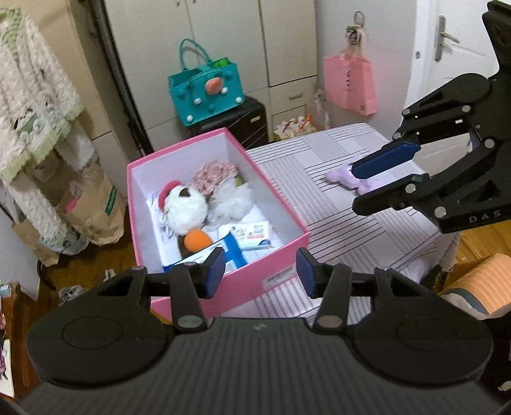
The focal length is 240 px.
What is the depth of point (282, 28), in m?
0.98
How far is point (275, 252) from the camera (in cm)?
24.8
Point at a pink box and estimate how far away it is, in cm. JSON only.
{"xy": [281, 249], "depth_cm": 25.0}
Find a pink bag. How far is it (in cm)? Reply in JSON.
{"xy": [350, 83], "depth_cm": 97.4}
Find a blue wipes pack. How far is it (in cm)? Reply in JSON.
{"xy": [233, 252], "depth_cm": 32.9}
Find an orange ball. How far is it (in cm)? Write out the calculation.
Pixel: (196, 239)
Edges: (185, 248), (206, 233)
Span in pixels = sqrt((206 - 185)^2 + (248 - 233)^2) = 26 px
True span ≈ 4.0 cm
Depth = focal length * true span / span in pixels = 240 * 4.0 / 26 = 36.9 cm
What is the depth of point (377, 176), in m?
0.46
